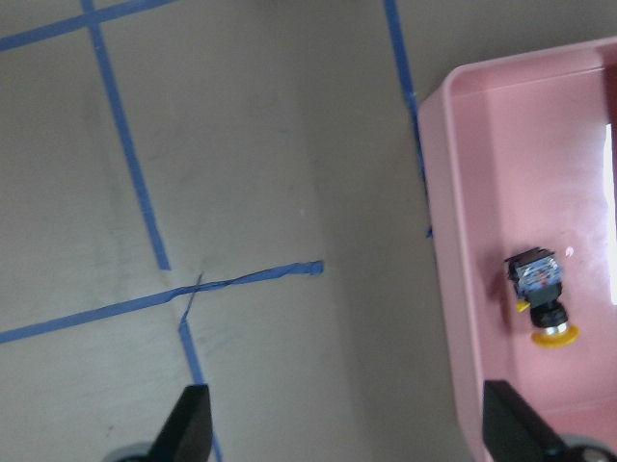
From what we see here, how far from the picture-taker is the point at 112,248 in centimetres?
38.8

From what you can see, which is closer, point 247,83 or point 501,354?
point 247,83

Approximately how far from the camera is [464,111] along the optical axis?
37.1cm

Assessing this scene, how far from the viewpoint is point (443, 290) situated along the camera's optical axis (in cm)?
38.4

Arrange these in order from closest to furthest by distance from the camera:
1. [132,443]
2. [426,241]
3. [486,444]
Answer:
[486,444] < [426,241] < [132,443]

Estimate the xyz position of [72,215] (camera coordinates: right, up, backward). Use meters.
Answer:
(-0.203, 0.015, -0.383)

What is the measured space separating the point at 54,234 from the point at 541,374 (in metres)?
0.452

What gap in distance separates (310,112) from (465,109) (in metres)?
0.128

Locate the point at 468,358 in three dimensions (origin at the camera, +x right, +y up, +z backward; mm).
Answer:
(122, -98, -346)

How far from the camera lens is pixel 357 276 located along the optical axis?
1.296 feet

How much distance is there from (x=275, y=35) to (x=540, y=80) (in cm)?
22.0

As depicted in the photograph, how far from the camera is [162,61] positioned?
0.363 meters

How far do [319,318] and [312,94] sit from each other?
0.193 meters

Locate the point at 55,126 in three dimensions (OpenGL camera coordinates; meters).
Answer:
(-0.211, 0.088, -0.370)

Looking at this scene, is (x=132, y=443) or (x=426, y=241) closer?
(x=426, y=241)

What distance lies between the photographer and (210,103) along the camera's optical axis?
1.211 ft

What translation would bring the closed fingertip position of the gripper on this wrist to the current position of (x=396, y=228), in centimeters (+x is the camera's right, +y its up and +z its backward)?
(6.3, 6.1, -22.8)

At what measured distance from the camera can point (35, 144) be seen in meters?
0.373

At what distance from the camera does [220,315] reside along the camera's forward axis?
399mm

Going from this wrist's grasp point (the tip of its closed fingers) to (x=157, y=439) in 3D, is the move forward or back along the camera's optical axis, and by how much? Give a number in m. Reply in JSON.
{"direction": "back", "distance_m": 0.047}

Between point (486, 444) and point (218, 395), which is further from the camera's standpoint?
point (218, 395)

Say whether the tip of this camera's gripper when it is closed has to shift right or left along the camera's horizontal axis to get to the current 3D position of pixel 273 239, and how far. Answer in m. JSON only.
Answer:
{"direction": "left", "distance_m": 0.044}

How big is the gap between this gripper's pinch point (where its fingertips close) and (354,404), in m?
0.276

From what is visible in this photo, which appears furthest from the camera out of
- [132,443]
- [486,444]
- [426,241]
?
[132,443]

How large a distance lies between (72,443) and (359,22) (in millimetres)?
455

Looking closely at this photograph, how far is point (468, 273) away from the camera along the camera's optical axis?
29.5 cm

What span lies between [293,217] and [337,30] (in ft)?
0.513
